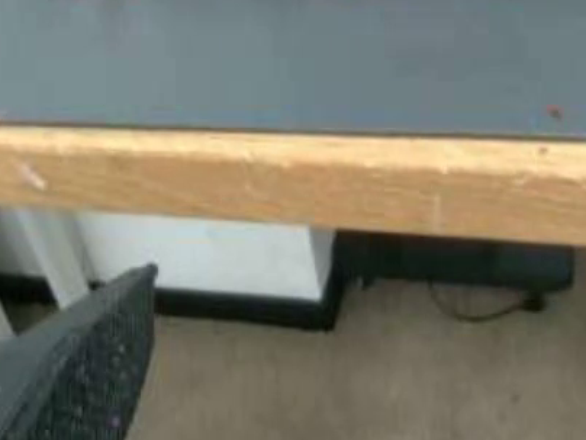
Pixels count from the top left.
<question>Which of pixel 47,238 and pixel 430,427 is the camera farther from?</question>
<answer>Pixel 47,238 lies farther out.</answer>
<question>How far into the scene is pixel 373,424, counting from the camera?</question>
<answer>About 1157 millimeters.</answer>
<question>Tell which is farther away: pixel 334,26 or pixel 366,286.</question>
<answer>It's pixel 366,286.</answer>
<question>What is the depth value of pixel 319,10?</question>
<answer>Maybe 304 millimeters.</answer>
